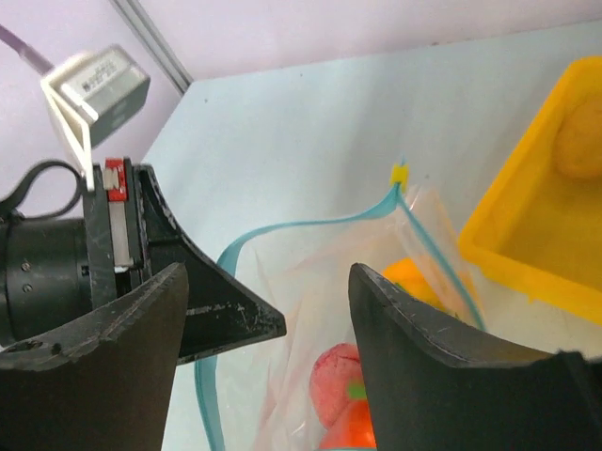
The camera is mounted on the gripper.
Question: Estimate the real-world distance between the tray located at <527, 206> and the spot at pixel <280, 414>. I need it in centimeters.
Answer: 31.3 cm

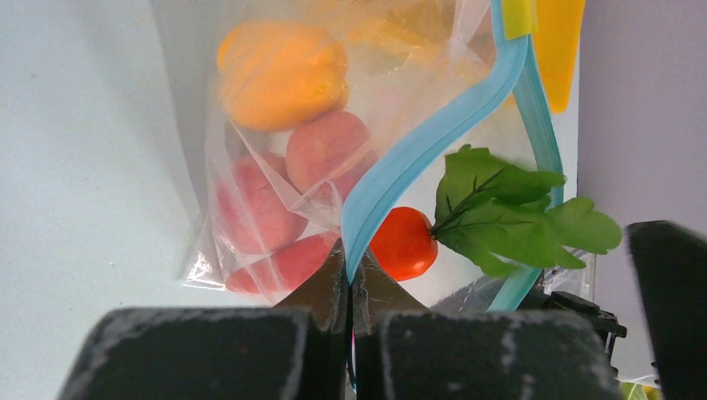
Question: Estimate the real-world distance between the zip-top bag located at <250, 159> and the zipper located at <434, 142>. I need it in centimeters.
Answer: 18.0 cm

